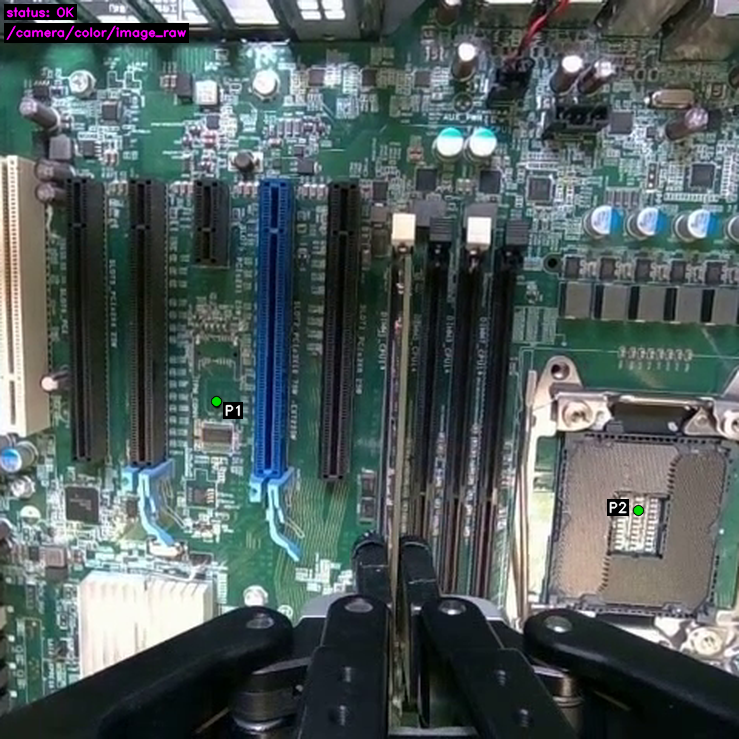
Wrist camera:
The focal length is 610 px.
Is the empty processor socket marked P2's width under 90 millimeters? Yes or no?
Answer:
yes
